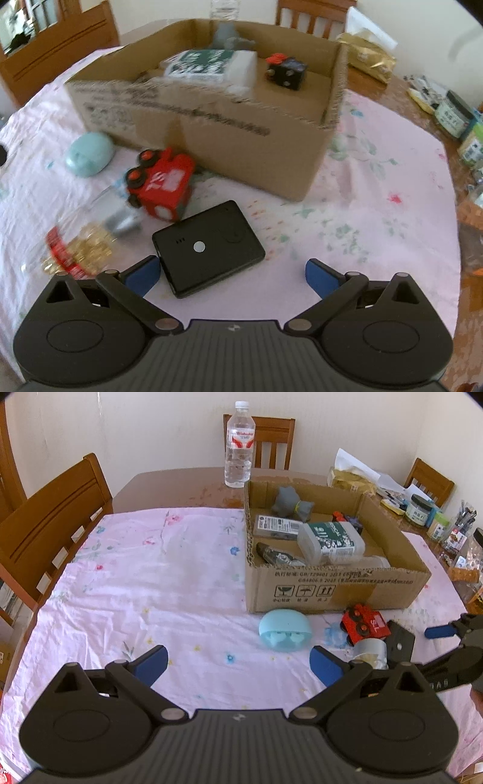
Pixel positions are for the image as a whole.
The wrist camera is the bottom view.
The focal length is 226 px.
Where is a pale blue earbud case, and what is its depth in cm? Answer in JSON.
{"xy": [285, 630], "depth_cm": 23.2}
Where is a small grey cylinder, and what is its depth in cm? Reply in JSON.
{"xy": [369, 651], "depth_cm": 19.6}
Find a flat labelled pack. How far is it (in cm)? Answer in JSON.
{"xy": [276, 526], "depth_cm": 34.8}
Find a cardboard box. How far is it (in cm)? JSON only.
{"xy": [332, 588], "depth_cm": 23.4}
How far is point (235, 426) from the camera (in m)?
0.395
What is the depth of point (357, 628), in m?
0.228
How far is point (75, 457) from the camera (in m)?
0.981
